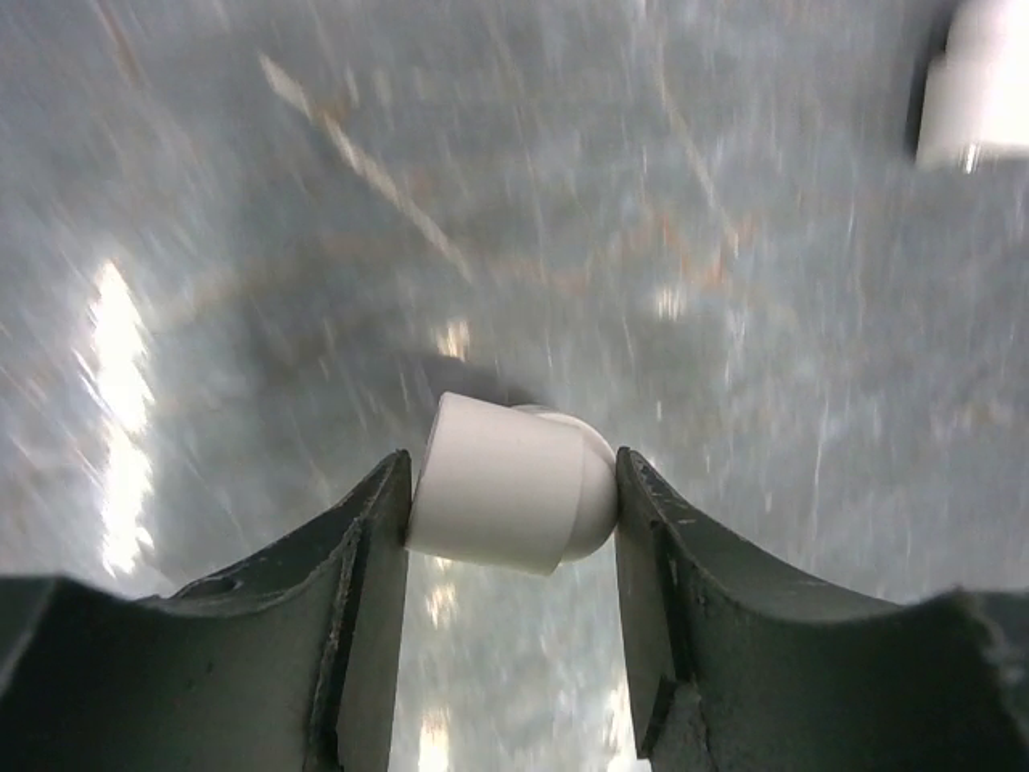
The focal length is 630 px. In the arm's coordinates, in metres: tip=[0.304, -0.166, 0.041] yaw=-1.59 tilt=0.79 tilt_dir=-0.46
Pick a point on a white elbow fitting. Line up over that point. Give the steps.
White elbow fitting: at (516, 491)
Spot straight below the gripper: (516, 466)
Offset right in the picture ≈ -0.011 m
Offset up in the picture ≈ 0.005 m, after correcting for the viewing angle (in raw pixels, the point is below the landing spot)
Picture right, in the arm's axes = (cos(yaw), sin(yaw)) = (cos(-1.59), sin(-1.59)) = (-0.019, -1.000)
Picture up, in the arm's axes = (-sin(yaw), cos(yaw)) = (1.000, -0.019)
Move = offset right * picture right + offset up * picture up = -0.011 * (-0.019, -1.000) + 0.005 * (1.000, -0.019) = (0.005, 0.011) m
New position = tip + move = (0.304, -0.166) + (0.005, 0.011) = (0.309, -0.155) m
Distance to move = sqrt(0.005^2 + 0.011^2) = 0.012 m
Lined up already (within 0.02 m)? 0.012 < 0.02, so yes
